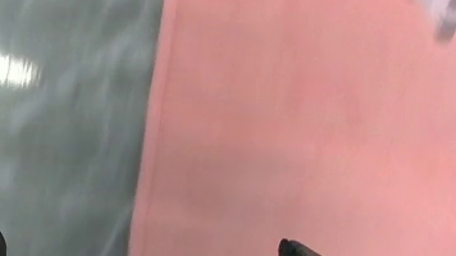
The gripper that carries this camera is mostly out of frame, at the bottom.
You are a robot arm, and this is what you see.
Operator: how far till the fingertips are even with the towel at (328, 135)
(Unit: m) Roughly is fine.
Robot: 0.14
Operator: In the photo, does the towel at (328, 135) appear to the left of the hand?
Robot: nope
